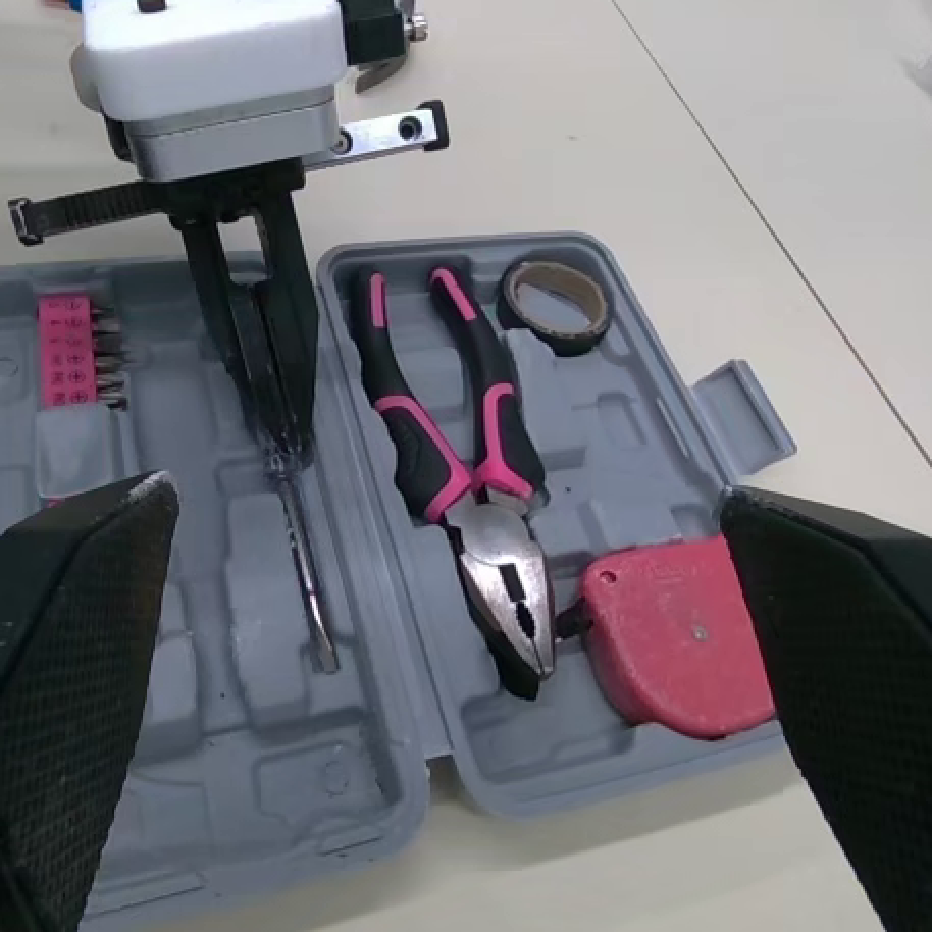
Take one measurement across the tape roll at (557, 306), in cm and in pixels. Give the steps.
Physical span ~ 4.4 cm
Opposite edges: (504, 278), (607, 333)
Span in pixels = sqrt((607 - 504)**2 + (333 - 278)**2) = 117 px
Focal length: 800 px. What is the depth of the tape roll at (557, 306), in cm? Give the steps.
Distance from the camera = focal length * physical span / span in pixels = 800 * 4.4 / 117 = 30.1 cm
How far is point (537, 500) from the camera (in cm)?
25.9
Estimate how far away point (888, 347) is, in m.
0.358
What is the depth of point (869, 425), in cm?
33.1
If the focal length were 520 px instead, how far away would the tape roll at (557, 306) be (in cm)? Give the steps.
Distance from the camera = focal length * physical span / span in pixels = 520 * 4.4 / 117 = 19.6 cm
